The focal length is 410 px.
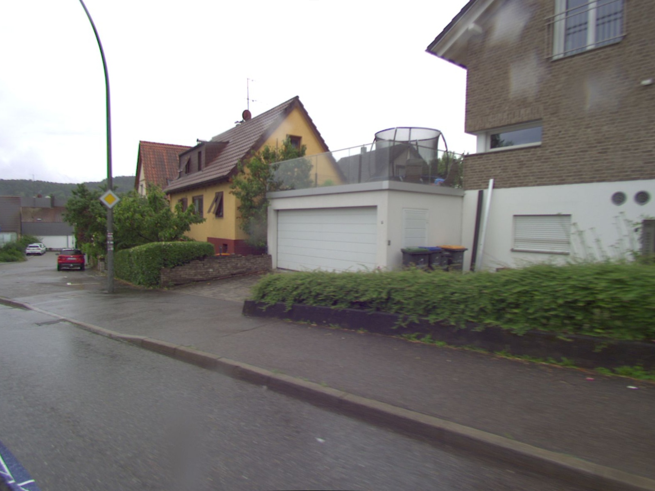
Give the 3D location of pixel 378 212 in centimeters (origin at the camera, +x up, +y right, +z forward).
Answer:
(86, 136, 1103)

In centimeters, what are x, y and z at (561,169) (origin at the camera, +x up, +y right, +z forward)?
(187, 587, 1043)

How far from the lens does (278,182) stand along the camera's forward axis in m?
15.2

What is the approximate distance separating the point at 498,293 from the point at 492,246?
7258 millimetres

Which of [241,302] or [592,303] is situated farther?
[241,302]

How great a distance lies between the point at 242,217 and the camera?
1661 cm

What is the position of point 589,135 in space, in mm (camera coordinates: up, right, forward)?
(2571, 6264, 9967)

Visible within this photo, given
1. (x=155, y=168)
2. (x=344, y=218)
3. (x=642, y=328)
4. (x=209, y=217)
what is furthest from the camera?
(x=155, y=168)

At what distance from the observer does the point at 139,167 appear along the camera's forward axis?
33321 mm

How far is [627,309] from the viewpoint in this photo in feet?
14.2

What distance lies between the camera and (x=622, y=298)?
433 centimetres

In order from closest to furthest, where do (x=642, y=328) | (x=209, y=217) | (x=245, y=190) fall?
(x=642, y=328), (x=245, y=190), (x=209, y=217)

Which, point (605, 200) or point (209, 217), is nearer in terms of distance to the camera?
point (605, 200)

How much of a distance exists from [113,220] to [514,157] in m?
15.6

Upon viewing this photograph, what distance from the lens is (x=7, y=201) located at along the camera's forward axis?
6254 cm

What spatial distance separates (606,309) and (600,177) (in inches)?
265

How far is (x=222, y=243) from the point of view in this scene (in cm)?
1742

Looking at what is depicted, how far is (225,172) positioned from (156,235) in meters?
3.64

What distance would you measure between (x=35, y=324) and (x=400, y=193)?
8.83m

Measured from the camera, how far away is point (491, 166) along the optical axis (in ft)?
38.7

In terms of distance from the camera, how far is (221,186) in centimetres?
1749

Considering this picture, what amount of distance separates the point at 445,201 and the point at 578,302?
303 inches

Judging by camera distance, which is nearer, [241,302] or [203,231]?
[241,302]
